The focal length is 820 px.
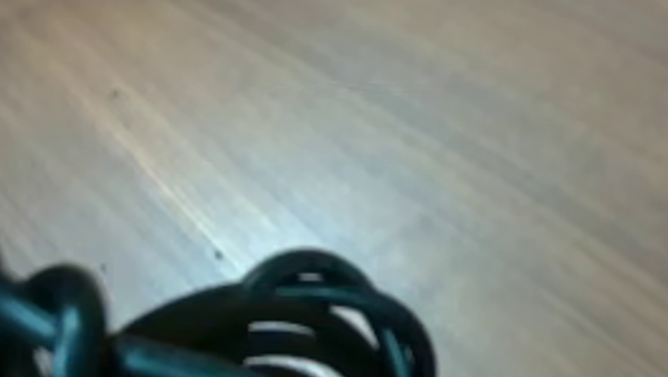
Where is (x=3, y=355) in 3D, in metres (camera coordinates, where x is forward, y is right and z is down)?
(0.127, -0.051, 0.026)

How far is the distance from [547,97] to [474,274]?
5.53 inches

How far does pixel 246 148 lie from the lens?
0.491m

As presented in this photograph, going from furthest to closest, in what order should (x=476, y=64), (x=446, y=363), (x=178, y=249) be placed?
(x=476, y=64) → (x=178, y=249) → (x=446, y=363)

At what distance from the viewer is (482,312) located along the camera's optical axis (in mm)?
388

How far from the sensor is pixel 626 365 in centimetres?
35.8

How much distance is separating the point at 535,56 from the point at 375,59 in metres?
0.102

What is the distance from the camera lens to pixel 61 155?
1.667ft

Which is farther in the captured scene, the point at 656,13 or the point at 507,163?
the point at 656,13

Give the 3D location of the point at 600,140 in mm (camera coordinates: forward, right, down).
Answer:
(456, 150, -27)

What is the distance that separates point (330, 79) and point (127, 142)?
0.132 meters

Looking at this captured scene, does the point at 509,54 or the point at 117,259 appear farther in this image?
the point at 509,54

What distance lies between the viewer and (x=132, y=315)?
0.415 metres

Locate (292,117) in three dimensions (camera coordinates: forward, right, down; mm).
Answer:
(504, -25, -43)

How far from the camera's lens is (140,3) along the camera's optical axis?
618 millimetres

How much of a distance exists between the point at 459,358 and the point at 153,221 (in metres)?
0.190

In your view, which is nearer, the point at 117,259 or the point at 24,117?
the point at 117,259

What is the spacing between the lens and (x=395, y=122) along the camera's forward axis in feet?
1.603

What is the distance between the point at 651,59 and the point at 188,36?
30.9 cm

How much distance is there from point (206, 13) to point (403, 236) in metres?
0.261

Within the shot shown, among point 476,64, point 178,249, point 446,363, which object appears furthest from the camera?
point 476,64

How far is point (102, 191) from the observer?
48.1 centimetres

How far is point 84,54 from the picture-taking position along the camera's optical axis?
58.2cm
